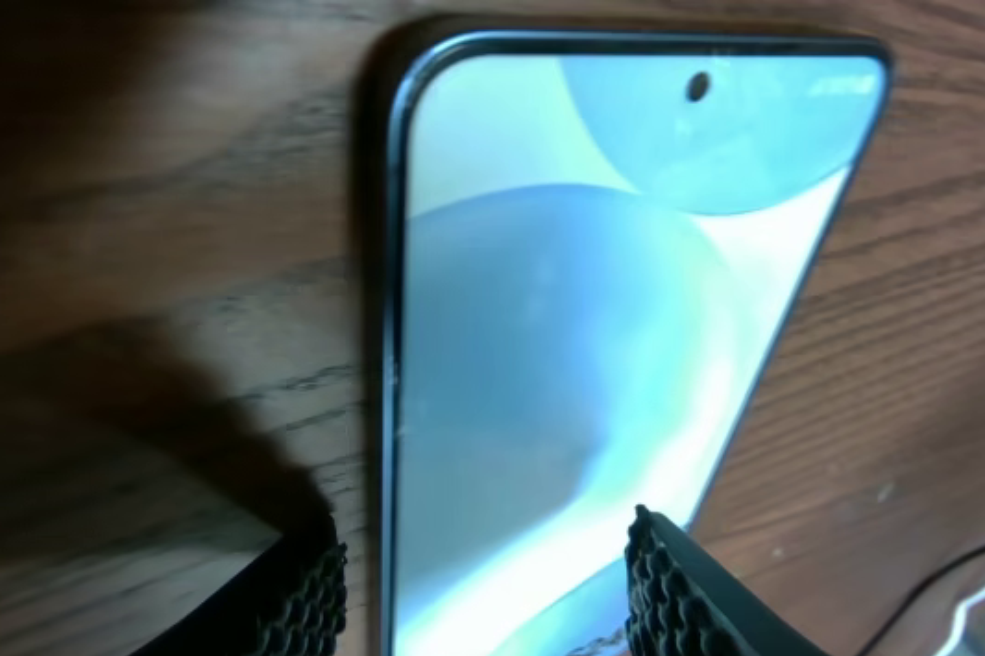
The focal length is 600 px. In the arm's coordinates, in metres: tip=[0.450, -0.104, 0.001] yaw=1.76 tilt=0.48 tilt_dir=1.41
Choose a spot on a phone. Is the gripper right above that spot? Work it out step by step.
Phone: at (618, 165)
Going straight down, the gripper lands at: (451, 532)
Offset right in the picture ≈ 0.022 m
Offset up in the picture ≈ 0.058 m
Picture right, in the arm's axes = (cos(yaw), sin(yaw)) = (cos(1.76), sin(1.76)) = (-0.188, 0.982)
Picture up, in the arm's axes = (-sin(yaw), cos(yaw)) = (-0.982, -0.188)
Move = offset right × picture right + offset up × picture up = 0.022 × (-0.188, 0.982) + 0.058 × (-0.982, -0.188) = (-0.061, 0.011) m
Goal = tip + move = (0.450, -0.104) + (-0.061, 0.011) = (0.389, -0.093) m
Distance to move = √((-0.061)² + 0.011²) = 0.062 m
Lined up (within 0.02 m)? 0.062 ≥ 0.02, so no
